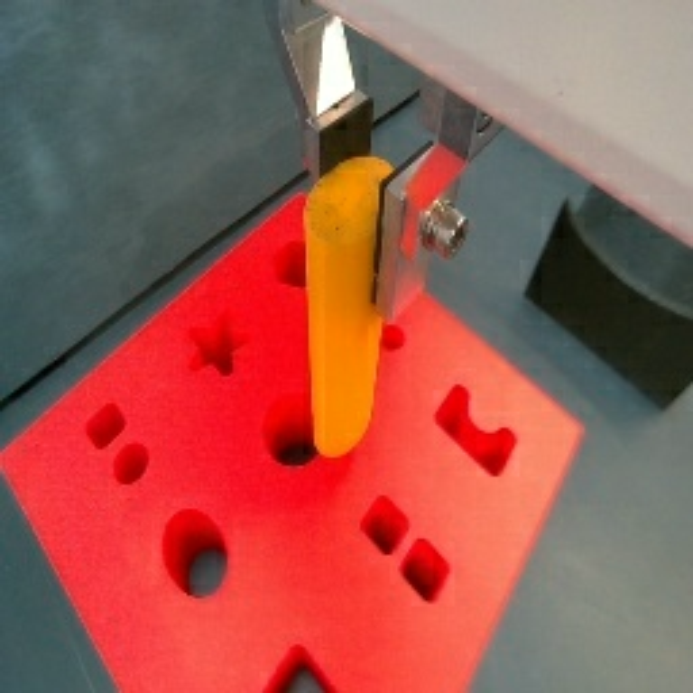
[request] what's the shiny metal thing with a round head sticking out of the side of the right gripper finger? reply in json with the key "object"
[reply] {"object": "screw"}
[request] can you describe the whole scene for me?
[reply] a gripper with two metal fingers holds a long, rounded yellow-orange peg over a bright red board. the board has holes in several shapes, including a star, ovals and small rounded squares. it sits on a grey-blue surface, with a dark curved object off to the right.
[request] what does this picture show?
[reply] a metal gripper is holding a yellow-orange peg above a red board with differently shaped holes cut in it.
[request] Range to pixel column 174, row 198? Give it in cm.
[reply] Looking through the camera, pixel column 174, row 198 is about 34.3 centimetres away.
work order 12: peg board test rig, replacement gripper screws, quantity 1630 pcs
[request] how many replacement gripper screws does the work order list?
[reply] the work order lists 1630 pcs.
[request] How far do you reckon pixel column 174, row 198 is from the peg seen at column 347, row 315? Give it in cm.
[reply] Pixel column 174, row 198 and the peg seen at column 347, row 315 are 25.8 centimetres apart.
